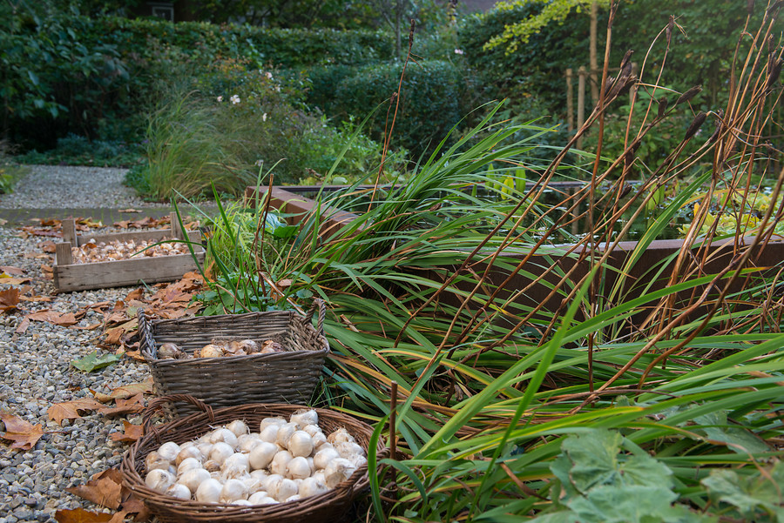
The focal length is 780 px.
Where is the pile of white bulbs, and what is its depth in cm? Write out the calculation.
Location: (256, 462)
Edges: (146, 474), (364, 452)
Size in the image = √((364 − 146)² + (474 − 452)²) = 219 px
Real size ≈ 36.1 cm
Depth = focal length × real size / size in the image = 780 × 36.1 / 219 = 128.6 cm
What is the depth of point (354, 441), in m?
1.35
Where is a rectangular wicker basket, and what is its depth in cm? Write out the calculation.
Location: (238, 369)
Edges: (147, 360), (325, 355)
Size in the image = √((325 − 147)² + (360 − 355)²) = 178 px
Real size ≈ 33.8 cm
Depth = focal length × real size / size in the image = 780 × 33.8 / 178 = 148.1 cm
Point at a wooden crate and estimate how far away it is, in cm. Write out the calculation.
Location: (122, 267)
Edges: (54, 267), (204, 251)
Size in the image = √((204 − 54)² + (267 − 251)²) = 151 px
Real size ≈ 50.9 cm
Depth = focal length × real size / size in the image = 780 × 50.9 / 151 = 262.9 cm
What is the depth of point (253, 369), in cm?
147.1
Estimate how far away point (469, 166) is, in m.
1.74
